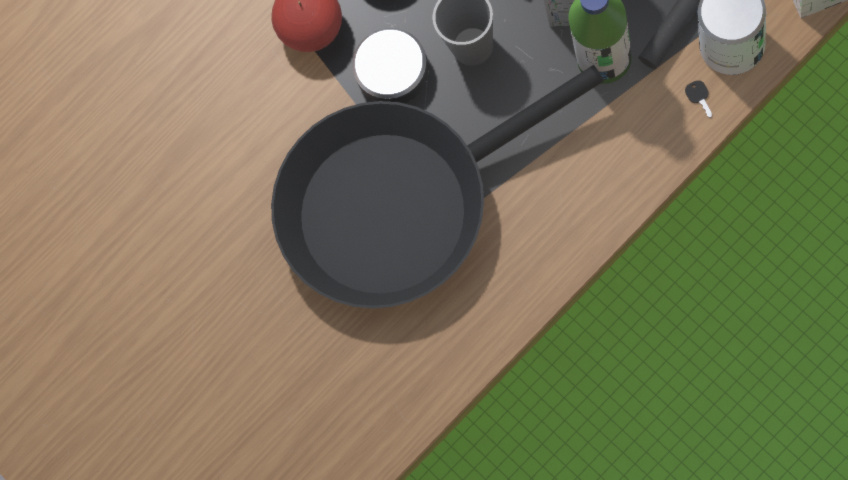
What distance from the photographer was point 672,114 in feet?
8.613

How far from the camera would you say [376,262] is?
8.599 feet

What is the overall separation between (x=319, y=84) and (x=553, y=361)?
80.6cm

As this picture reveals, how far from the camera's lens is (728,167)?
3.386 meters

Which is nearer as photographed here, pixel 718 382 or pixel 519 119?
pixel 519 119

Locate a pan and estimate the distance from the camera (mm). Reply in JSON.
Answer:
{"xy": [390, 197], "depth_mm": 2639}

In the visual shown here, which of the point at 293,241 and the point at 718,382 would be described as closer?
the point at 293,241

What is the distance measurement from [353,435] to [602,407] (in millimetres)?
813

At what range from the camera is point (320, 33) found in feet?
8.674

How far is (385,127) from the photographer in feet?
8.696

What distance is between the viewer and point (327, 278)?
8.582 feet

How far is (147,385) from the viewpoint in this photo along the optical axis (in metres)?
2.623

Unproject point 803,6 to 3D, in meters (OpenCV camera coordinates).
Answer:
(0.423, -0.260, 2.599)

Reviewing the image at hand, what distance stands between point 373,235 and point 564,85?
274 mm

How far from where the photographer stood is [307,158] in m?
2.643

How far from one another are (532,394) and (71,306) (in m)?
0.890

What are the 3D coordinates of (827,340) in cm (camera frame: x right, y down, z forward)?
(57.2, 14.2, 330.2)
